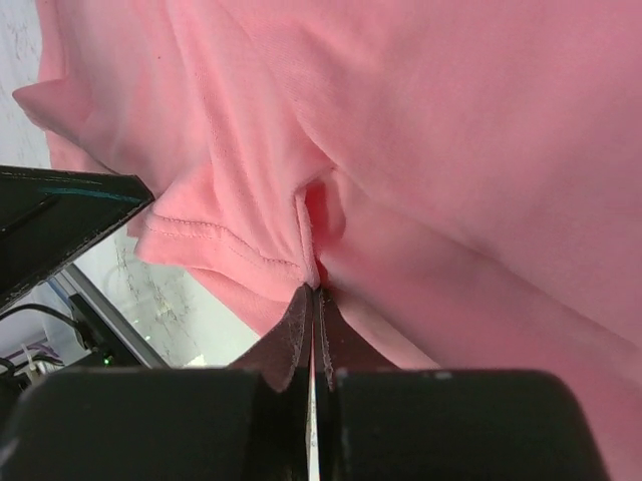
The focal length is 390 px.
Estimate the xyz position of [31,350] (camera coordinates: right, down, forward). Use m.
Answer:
(-0.473, 0.179, 0.638)

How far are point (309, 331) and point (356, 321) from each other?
0.043m

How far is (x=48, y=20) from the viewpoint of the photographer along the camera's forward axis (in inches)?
8.63

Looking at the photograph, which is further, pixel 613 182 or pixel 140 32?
pixel 140 32

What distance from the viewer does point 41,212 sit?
0.541 ft

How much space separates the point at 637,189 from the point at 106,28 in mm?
216

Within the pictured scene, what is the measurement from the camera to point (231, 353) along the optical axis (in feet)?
0.775

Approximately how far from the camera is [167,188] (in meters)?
0.186

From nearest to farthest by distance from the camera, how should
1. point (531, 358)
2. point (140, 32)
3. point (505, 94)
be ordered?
point (505, 94), point (531, 358), point (140, 32)

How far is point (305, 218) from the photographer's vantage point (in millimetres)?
127

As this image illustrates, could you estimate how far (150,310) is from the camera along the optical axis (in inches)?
11.80

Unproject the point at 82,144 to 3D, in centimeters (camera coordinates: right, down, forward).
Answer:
(-12.8, -5.3, 21.1)

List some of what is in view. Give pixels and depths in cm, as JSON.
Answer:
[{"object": "shirt", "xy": [451, 150], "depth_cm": 9.7}]

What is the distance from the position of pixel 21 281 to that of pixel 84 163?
10.1 cm

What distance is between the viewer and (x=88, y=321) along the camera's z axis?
0.398 m

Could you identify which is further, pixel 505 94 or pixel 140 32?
pixel 140 32

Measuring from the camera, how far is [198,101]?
154 millimetres

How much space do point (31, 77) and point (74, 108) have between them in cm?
10.5
